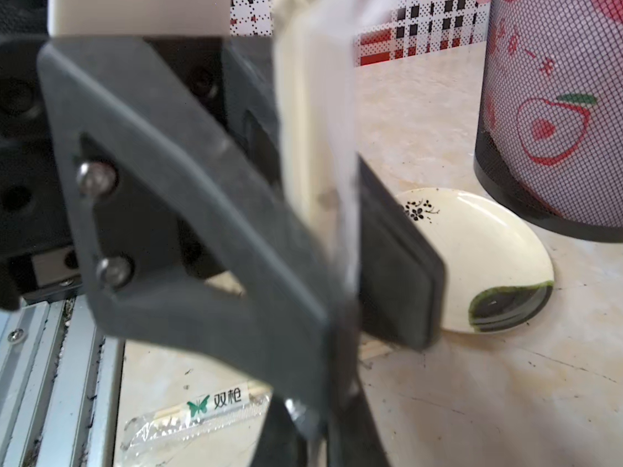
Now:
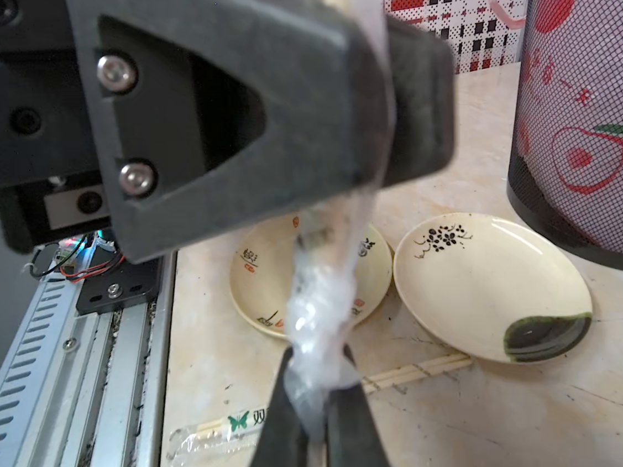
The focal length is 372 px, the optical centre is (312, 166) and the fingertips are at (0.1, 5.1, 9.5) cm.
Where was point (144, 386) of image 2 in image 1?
[98, 375]
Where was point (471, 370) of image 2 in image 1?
[436, 342]
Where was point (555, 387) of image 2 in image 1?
[517, 355]
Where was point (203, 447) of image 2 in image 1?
[160, 435]
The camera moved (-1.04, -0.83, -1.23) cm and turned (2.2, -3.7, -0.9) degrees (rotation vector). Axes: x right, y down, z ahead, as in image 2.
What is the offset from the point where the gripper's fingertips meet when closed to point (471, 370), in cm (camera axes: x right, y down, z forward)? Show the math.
Same point in image 1: (436, 342)
Lens distortion: small
With the camera's turn undone = (436, 342) rotated by (-2.2, 3.7, 0.9) degrees = (463, 367)
Disparity in x = 463 - 471 = -8 px, too small to triangulate
Depth ≈ 27.1 cm
Right of the camera ≈ 11.6 cm
Down from the camera ≈ 13.8 cm
From the fingertips = (right, down, depth) - fingertips = (11.6, 13.8, 27.1) - (0.1, 5.1, 9.5) = (11.5, 8.7, 17.6) cm
Is that point where the fingertips would close? no
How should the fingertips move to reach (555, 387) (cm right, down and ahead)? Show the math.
Same point in image 1: (517, 355)
Lens distortion: small
With the camera's turn undone = (517, 355) rotated by (-2.2, 3.7, 0.9) degrees = (551, 385)
Disparity in x = 551 - 555 = -4 px, too small to triangulate
Depth ≈ 25.7 cm
Right of the camera ≈ 16.8 cm
Down from the camera ≈ 14.3 cm
From the fingertips = (right, down, depth) - fingertips = (16.8, 14.3, 25.7) - (0.1, 5.1, 9.5) = (16.7, 9.2, 16.2) cm
Is that point where the fingertips would close? no
